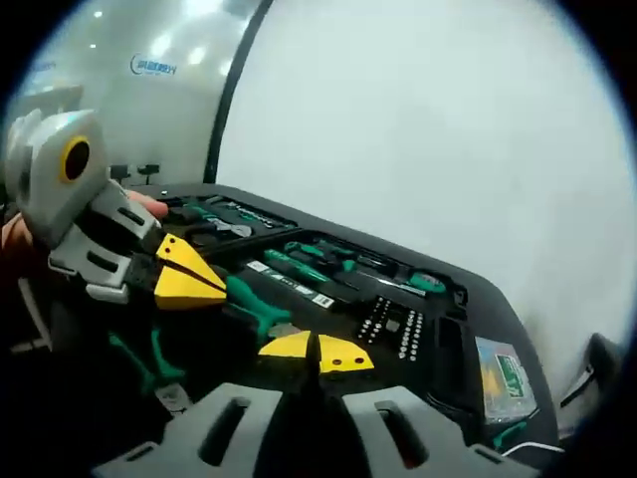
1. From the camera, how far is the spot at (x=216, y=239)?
It's about 256 mm away.
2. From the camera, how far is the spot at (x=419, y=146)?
It's about 489 mm away.
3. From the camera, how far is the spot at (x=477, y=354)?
It's about 126 mm away.
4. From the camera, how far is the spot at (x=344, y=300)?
It's about 197 mm away.
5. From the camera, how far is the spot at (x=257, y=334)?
It's about 126 mm away.
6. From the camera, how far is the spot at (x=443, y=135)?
It's about 444 mm away.
